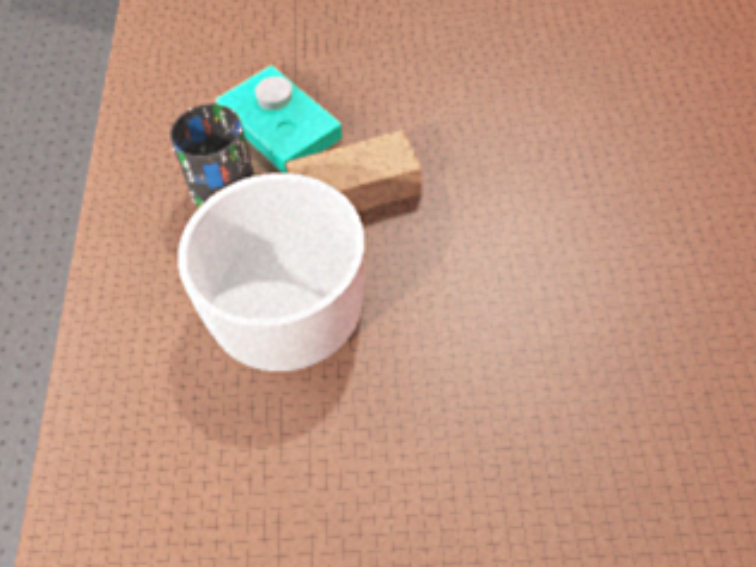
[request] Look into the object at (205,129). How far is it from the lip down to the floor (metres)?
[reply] 0.07 m
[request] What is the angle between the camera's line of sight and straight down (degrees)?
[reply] 34°
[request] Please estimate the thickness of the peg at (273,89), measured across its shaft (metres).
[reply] 0.03 m
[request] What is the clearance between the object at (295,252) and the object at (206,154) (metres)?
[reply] 0.04 m
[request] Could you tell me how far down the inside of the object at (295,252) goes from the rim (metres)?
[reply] 0.07 m
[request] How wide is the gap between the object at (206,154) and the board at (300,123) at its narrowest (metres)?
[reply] 0.02 m
